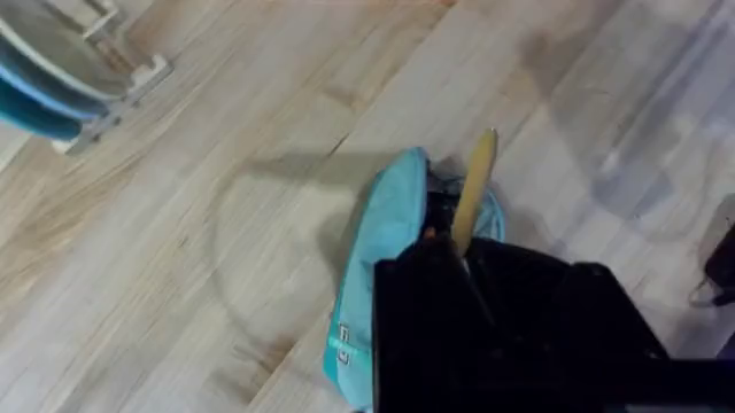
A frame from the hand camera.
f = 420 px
What distance separates the surface at (230, 108) from the camera?
41.1 cm
What distance separates the surface at (185, 67) from the camera?
41.0 cm
What distance separates the surface at (215, 266) from the camera?
40.5 cm
What distance separates the surface at (593, 155) from the camera?
43.7 cm
What distance separates the surface at (612, 113) from the camera?
44.0 cm
What distance separates the surface at (540, 52) from the camera?
43.7 cm
What's the distance to the surface at (688, 109) from the camera position?
44.7 cm
